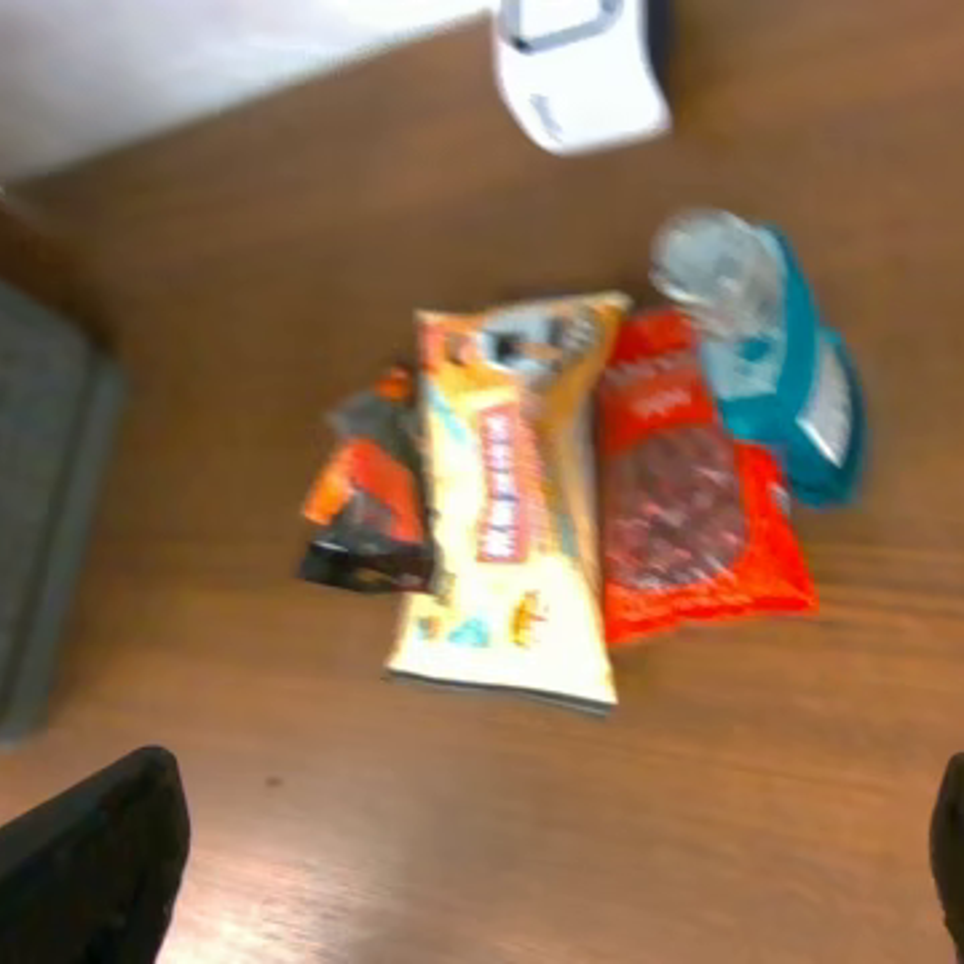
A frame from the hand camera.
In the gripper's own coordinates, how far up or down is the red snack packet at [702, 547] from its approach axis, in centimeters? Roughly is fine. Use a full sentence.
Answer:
The gripper's vertical error to the red snack packet at [702, 547], expressed in its own frame, is 12 centimeters down.
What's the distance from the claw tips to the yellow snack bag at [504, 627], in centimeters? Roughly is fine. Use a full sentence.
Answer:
The yellow snack bag at [504, 627] lies roughly 35 centimeters from the fingertips.
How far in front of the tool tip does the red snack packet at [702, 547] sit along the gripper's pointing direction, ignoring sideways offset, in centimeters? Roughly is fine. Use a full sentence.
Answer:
The approach-axis offset between the TCP and the red snack packet at [702, 547] is 27 centimeters.
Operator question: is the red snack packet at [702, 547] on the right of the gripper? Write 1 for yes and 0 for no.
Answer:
1
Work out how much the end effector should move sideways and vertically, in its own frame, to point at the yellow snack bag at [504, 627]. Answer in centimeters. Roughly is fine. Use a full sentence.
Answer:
The alignment correction needed for the yellow snack bag at [504, 627] in the gripper's frame is 3 centimeters left and 18 centimeters down.
